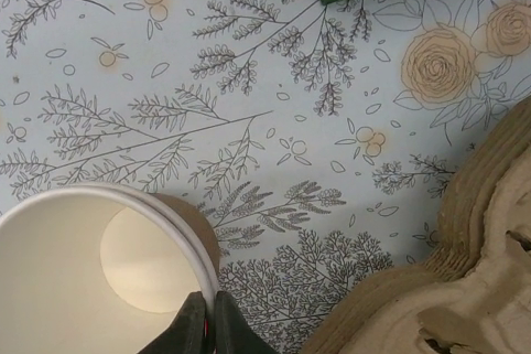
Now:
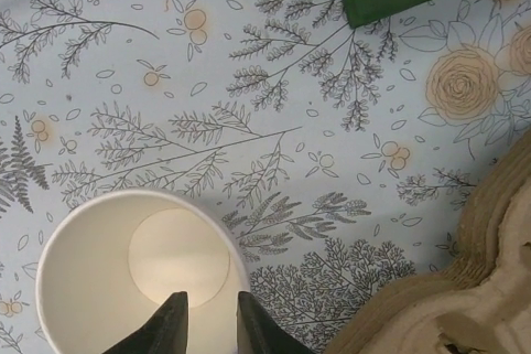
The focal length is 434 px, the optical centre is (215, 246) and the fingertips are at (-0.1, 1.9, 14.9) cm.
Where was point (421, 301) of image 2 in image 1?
[404, 295]
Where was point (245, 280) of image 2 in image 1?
[214, 278]
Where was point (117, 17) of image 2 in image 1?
out of view
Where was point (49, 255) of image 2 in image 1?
out of view
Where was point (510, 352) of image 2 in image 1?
[495, 346]
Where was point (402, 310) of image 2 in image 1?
[384, 305]
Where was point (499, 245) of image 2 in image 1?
[485, 233]
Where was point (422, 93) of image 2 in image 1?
[397, 75]
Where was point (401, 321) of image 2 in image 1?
[383, 317]
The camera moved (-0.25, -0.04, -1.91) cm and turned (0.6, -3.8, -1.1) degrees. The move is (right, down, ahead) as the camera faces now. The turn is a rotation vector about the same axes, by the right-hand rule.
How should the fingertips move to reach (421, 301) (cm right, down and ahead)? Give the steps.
In image 1: (404, 295)
Lens distortion: small
Corrected for the turn = (404, 295) rotated by (-0.6, 3.8, 1.1) degrees = (439, 305)
Disparity in x = 439 − 421 = 18 px
Pixels from centre = 439 − 215 = 224 px
Depth = (focal length × move right − pixels from centre × move ahead) ÷ disparity = (434 × (-0.25) − 224 × (-1.91)) ÷ 18 = (-108.5 − (-427.84)) ÷ 18 = 319.34 ÷ 18 = 17.7 cm
Right of the camera = (x − centre x) × depth ÷ focal length = (421 − 215) × 17.7 ÷ 434 = 8.4 cm
Down from the camera = (y − centre y) × depth ÷ focal length = (301 − 246) × 17.7 ÷ 434 = 2.2 cm
From the fingertips = (right, down, depth) − fingertips = (8.4, 2.2, 17.7) − (-0.1, 1.9, 14.9) = (8.5, 0.3, 2.8) cm
Between the fingers? no
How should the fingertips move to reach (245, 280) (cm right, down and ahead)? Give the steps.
In image 1: (214, 278)
Lens distortion: small
Corrected for the turn = (214, 278) rotated by (-0.6, 3.8, 1.1) degrees = (242, 283)
Disparity in x = 242 − 245 = -3 px, too small to triangulate
Depth by eye ≈ 16.1 cm
Right of the camera = (x − centre x) × depth ÷ focal length = (245 − 215) × 16.1 ÷ 434 = 1.1 cm
Down from the camera = (y − centre y) × depth ÷ focal length = (280 − 246) × 16.1 ÷ 434 = 1.3 cm
From the fingertips = (right, down, depth) − fingertips = (1.1, 1.3, 16.1) − (-0.1, 1.9, 14.9) = (1.2, -0.6, 1.2) cm
Between the fingers? maybe
